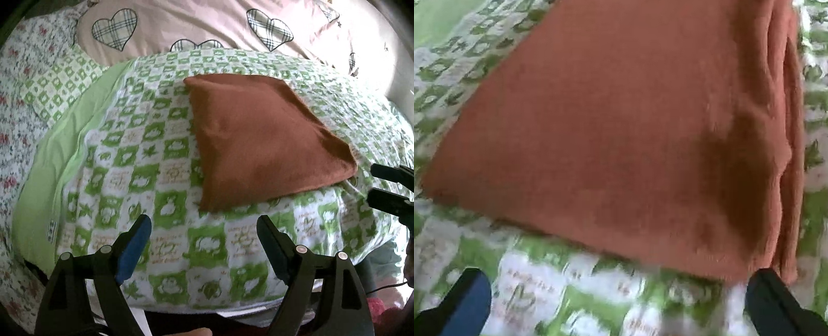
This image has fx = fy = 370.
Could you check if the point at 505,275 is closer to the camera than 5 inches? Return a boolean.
False
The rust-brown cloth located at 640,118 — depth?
About 8.5 inches
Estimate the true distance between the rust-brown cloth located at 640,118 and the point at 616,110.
About 0.7 inches
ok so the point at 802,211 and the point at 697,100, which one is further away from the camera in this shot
The point at 697,100
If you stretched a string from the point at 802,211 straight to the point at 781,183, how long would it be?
About 0.7 inches
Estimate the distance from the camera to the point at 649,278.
About 7.0 inches
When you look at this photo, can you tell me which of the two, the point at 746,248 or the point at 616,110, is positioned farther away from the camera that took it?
The point at 616,110
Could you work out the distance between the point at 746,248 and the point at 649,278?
About 2.0 inches
